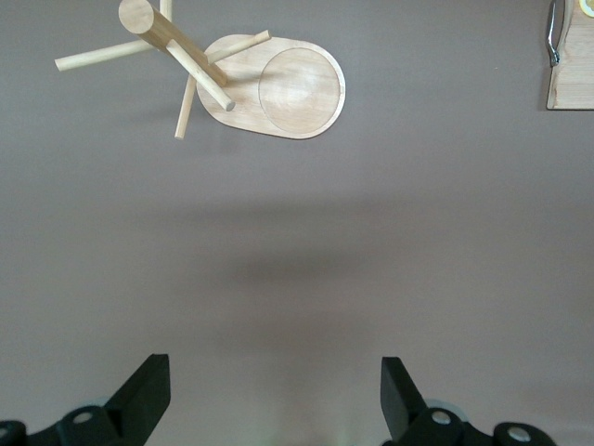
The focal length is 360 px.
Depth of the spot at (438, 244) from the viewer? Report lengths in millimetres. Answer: 596 millimetres
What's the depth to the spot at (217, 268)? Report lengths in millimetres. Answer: 599 millimetres
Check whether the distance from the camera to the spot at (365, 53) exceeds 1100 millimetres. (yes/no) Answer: no
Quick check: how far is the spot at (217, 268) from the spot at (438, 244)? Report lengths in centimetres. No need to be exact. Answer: 37 centimetres
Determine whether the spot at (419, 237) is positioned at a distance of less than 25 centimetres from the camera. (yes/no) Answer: no
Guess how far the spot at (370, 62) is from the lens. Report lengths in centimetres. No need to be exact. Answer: 53 centimetres
